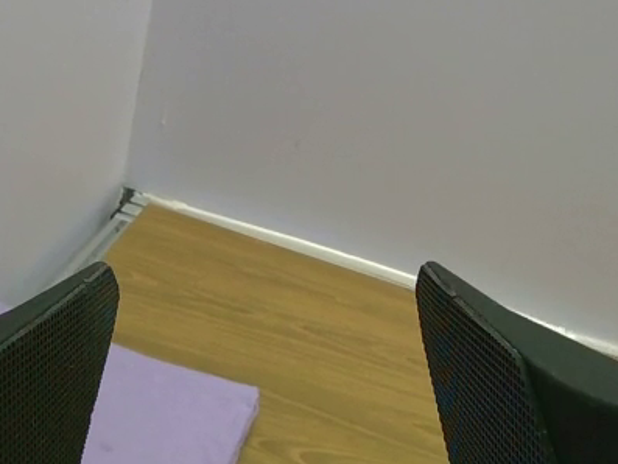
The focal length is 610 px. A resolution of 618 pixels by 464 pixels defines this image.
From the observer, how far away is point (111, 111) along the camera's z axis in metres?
0.686

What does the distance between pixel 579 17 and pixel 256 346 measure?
489 mm

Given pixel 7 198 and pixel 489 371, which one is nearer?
pixel 489 371

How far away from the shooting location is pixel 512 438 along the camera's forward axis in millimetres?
91

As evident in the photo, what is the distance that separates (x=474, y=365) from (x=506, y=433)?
0.055ft

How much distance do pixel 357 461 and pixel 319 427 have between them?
0.044 m

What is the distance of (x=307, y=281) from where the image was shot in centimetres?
74.0

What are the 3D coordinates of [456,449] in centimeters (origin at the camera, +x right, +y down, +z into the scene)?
(2.9, 4.2, 12.2)

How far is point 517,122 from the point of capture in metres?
0.712

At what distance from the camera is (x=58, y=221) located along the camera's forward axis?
25.02 inches

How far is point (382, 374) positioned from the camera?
0.638m

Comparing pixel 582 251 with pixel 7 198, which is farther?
pixel 582 251

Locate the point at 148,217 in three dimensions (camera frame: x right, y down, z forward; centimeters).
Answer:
(-20.1, -1.9, 75.6)

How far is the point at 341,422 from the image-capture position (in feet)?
1.853

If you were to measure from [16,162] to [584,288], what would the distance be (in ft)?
2.252

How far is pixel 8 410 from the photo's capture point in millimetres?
94

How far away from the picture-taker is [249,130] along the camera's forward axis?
764 mm

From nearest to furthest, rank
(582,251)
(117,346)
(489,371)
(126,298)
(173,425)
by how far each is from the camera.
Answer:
(489,371), (173,425), (117,346), (126,298), (582,251)

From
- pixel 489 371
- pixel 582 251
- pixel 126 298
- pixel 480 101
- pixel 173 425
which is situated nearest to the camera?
pixel 489 371

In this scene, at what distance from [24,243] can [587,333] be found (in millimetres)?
705

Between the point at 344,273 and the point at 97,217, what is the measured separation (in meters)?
0.320

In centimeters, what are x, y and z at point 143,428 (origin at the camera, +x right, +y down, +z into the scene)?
(-12.6, 14.9, 46.5)

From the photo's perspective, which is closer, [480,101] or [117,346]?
[117,346]
